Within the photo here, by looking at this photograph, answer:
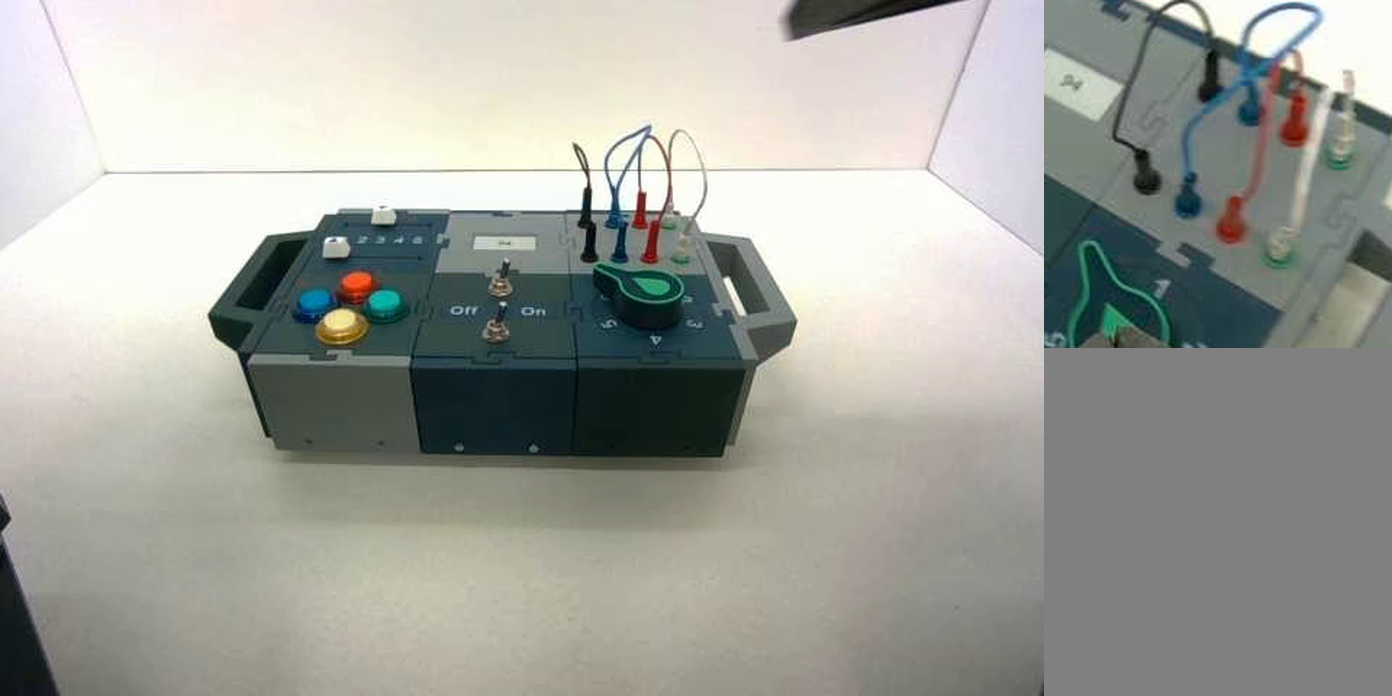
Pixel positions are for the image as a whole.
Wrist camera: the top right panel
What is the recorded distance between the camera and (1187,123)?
366 mm

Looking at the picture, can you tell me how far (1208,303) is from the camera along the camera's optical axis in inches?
12.89

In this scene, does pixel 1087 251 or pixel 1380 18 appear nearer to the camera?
pixel 1087 251

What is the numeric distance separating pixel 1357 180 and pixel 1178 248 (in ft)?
0.283

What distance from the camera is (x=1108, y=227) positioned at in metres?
0.342

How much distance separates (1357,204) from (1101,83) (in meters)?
0.137

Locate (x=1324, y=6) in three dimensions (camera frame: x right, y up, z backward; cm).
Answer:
(6.3, 10.4, -49.9)

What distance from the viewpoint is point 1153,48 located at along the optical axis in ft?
1.274

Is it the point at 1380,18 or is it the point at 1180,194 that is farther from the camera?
the point at 1380,18

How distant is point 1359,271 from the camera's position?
397mm

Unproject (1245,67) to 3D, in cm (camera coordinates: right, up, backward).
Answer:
(1.1, 5.2, -38.1)

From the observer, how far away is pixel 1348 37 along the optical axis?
487mm

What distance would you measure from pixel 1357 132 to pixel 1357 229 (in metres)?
0.049

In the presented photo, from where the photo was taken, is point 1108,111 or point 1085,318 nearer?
point 1085,318

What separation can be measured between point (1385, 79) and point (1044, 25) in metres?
0.205

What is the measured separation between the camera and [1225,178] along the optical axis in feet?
1.164

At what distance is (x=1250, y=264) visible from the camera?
33.6cm
